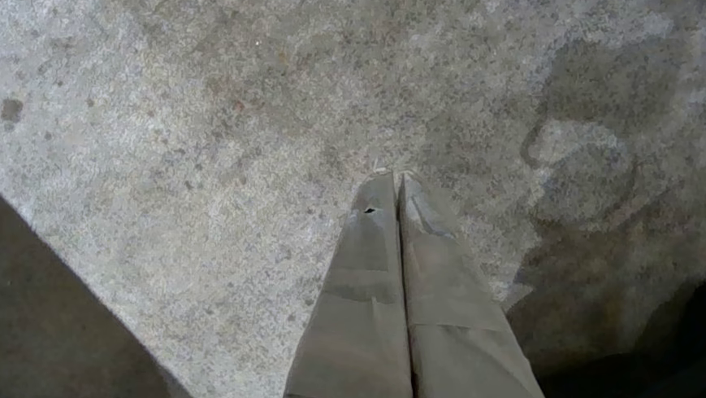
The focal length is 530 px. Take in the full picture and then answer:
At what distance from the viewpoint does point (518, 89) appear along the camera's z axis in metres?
0.451

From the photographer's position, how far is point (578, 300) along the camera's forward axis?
503mm

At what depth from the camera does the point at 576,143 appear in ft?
1.516

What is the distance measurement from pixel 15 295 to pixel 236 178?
265 mm

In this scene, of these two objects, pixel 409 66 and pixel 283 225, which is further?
pixel 283 225

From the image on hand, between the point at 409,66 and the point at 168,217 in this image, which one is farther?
the point at 168,217

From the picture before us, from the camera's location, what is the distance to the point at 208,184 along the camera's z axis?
0.481 meters

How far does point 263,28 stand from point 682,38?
0.346 metres

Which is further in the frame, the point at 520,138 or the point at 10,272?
the point at 10,272

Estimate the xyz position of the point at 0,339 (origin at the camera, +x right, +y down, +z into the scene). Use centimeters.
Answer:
(-36.8, 14.7, 53.4)

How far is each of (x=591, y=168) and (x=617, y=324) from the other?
6.33 inches

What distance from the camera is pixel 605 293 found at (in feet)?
1.642

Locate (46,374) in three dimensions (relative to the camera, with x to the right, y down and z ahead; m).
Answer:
(-0.326, 0.187, 0.543)

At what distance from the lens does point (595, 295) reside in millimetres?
501

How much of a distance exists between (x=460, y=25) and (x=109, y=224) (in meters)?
0.366

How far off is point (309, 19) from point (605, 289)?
368 millimetres

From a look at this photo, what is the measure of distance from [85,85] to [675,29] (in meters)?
0.502

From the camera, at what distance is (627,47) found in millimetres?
439

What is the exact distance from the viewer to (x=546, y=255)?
49.1 centimetres

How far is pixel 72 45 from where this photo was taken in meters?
0.452

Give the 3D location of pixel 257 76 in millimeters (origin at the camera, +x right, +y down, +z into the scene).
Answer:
(-82, -105, 454)
